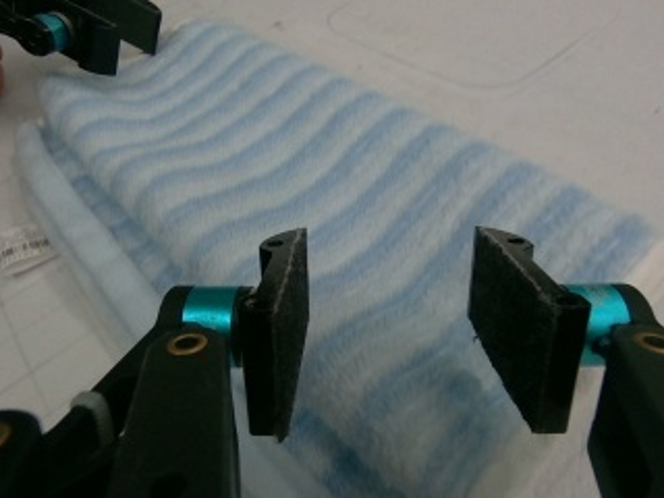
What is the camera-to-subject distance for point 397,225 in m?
0.172

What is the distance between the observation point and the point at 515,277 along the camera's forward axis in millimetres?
81

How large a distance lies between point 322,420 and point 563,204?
11.6 cm

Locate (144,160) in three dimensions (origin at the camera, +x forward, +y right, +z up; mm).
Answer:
(207, -85, 40)

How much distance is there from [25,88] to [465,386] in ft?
1.032

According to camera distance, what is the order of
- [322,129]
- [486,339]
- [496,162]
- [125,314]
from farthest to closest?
[322,129], [496,162], [125,314], [486,339]

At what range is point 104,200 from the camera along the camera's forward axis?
0.205 meters

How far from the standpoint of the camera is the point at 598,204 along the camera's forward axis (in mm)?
164

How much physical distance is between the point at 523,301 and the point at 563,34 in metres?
0.237

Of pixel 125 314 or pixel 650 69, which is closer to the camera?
pixel 125 314

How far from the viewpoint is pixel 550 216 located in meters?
0.163

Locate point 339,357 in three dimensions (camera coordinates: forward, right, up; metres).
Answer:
(0.138, 0.002, -0.033)

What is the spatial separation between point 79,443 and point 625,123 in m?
0.228

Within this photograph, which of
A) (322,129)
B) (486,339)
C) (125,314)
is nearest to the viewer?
(486,339)

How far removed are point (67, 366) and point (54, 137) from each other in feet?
0.448

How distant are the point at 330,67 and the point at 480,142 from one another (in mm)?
109

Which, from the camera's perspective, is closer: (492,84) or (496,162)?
(496,162)

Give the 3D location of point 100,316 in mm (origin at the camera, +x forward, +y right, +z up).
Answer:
(166, -84, -25)

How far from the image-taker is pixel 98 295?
0.166 meters

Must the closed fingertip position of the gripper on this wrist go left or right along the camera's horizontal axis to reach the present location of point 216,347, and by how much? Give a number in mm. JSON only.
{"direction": "left", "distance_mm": 29}

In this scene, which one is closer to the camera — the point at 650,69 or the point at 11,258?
the point at 11,258

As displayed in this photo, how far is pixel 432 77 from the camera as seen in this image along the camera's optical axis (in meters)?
0.237

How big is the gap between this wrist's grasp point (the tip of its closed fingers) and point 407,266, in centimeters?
5.0

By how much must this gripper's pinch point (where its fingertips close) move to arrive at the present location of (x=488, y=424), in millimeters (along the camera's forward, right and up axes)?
(12, 32, -42)

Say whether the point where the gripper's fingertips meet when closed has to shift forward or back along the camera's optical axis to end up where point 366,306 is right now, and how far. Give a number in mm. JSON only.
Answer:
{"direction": "forward", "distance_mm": 39}

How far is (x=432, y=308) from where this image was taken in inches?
5.81

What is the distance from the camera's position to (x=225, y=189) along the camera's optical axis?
7.64 inches
